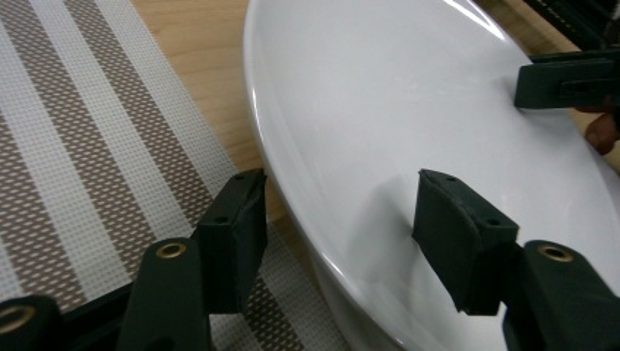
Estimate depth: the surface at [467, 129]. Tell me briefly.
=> The camera sees the surface at [467, 129] at a depth of 17.9 centimetres.
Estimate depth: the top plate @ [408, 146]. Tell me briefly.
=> The camera sees the top plate @ [408, 146] at a depth of 15.1 centimetres.
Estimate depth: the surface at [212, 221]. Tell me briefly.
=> The camera sees the surface at [212, 221] at a depth of 6.9 centimetres.
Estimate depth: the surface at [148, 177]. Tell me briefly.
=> The camera sees the surface at [148, 177] at a depth of 11.2 centimetres.
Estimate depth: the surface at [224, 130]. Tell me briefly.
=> The camera sees the surface at [224, 130] at a depth of 13.3 centimetres.
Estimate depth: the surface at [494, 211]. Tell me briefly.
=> The camera sees the surface at [494, 211] at a depth of 7.4 centimetres.
